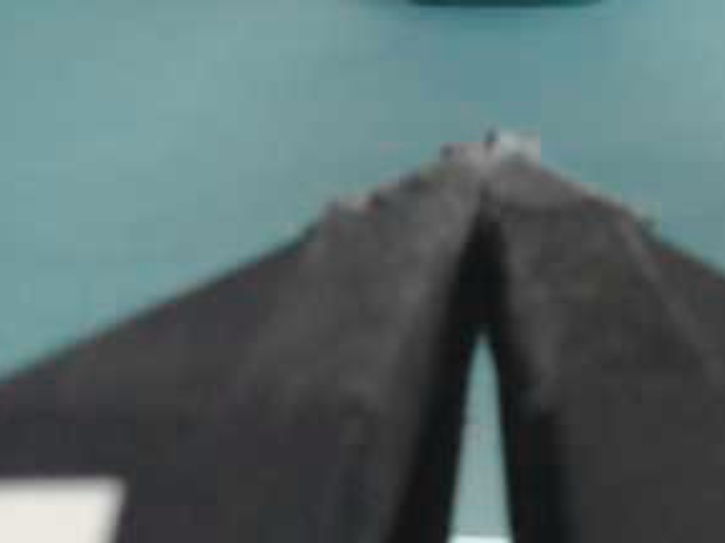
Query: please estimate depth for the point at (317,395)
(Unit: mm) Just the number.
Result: 71
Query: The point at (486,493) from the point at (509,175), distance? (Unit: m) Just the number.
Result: 0.38
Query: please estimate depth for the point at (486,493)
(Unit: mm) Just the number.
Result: 479
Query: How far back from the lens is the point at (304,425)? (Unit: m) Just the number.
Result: 0.07
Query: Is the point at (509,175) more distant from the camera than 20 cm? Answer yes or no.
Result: No.
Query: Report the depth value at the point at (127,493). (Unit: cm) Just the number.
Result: 7
